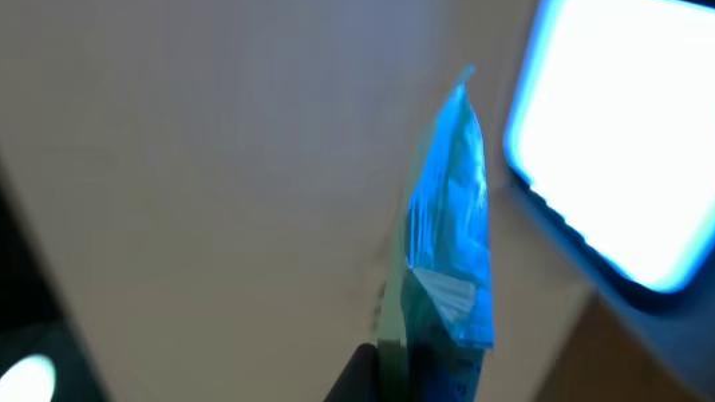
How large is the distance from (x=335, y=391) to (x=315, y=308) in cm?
22.9

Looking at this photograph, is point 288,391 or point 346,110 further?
point 288,391

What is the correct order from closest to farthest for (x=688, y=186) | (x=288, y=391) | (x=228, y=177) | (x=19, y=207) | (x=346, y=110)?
1. (x=688, y=186)
2. (x=346, y=110)
3. (x=228, y=177)
4. (x=19, y=207)
5. (x=288, y=391)

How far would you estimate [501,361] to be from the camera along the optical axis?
0.299 m

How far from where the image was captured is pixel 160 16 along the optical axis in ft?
0.661

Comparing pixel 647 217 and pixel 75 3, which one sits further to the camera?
pixel 75 3

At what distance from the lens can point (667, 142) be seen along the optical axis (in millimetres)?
91

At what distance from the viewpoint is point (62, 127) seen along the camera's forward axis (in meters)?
0.243

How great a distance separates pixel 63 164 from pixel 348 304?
0.611 feet

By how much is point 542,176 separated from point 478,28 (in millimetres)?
82

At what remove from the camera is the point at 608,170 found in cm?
10.8

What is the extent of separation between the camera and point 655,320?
0.095 meters

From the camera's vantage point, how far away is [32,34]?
21.6 centimetres

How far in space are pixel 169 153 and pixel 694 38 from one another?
232 mm

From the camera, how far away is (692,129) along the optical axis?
85 millimetres

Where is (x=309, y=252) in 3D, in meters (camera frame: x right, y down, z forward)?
(-0.028, 0.031, 0.267)

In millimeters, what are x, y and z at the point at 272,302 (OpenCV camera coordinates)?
(-57, 68, 296)

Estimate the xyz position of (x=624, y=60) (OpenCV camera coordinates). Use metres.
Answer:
(0.064, -0.034, 0.100)

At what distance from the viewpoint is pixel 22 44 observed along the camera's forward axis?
0.220 meters

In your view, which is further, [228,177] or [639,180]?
[228,177]

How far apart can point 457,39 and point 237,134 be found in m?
0.118

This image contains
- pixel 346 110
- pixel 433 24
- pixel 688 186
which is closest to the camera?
pixel 688 186

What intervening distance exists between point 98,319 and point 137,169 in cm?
15.2
